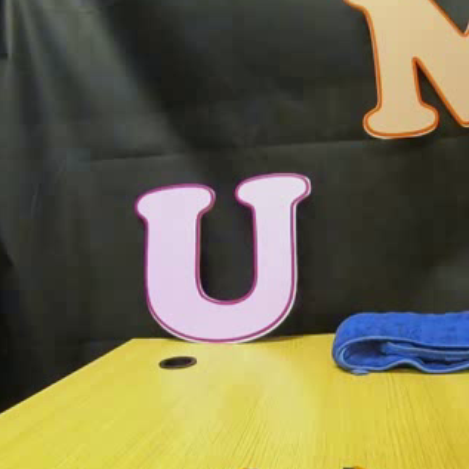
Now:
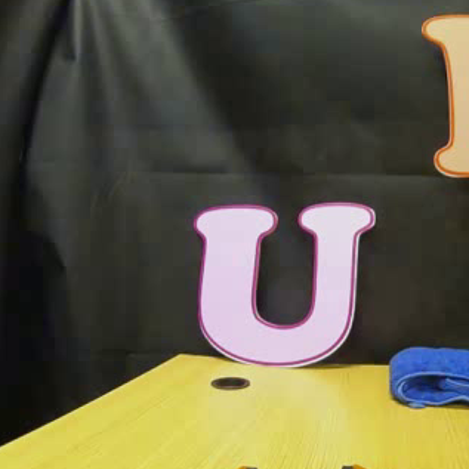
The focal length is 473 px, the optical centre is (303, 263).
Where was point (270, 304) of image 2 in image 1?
[214, 280]
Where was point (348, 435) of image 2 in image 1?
[295, 410]
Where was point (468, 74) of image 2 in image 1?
[393, 36]
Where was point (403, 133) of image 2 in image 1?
[333, 100]
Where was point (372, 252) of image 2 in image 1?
[310, 220]
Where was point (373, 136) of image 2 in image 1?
[304, 106]
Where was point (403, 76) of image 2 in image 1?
[329, 43]
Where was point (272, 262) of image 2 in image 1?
[213, 239]
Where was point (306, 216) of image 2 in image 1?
[243, 190]
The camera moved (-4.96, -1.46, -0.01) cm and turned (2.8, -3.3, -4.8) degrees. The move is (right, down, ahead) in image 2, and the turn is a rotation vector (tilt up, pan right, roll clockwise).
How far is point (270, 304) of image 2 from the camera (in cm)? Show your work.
In image 1: (214, 280)
Lens distortion: too large to triangulate
Depth by eye ≈ 76.7 cm
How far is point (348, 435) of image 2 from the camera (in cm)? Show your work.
In image 1: (295, 410)
Lens distortion: too large to triangulate
Depth by eye ≈ 44.2 cm
